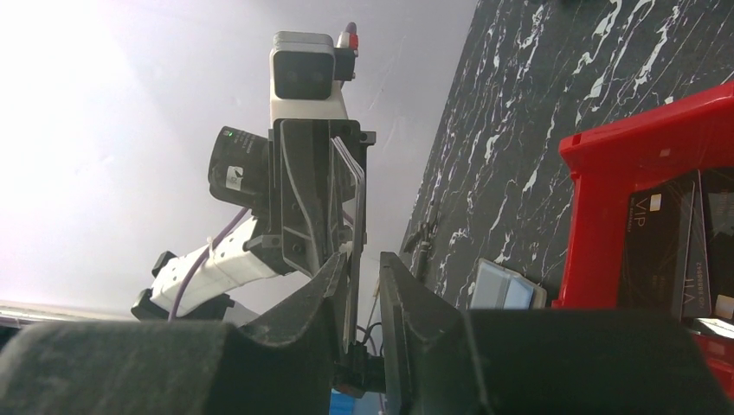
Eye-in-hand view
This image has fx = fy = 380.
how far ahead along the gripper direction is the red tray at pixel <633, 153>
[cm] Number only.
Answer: 7.9
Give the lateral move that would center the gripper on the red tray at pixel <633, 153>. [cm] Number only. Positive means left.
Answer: -15.6
